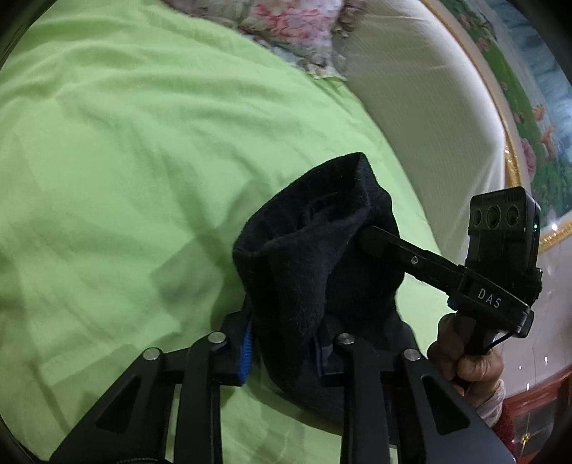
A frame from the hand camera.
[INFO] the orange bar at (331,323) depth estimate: Not in this picture
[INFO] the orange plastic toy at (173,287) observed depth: Orange plastic toy not found
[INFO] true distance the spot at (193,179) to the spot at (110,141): 64 mm
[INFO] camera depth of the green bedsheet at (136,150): 106 mm
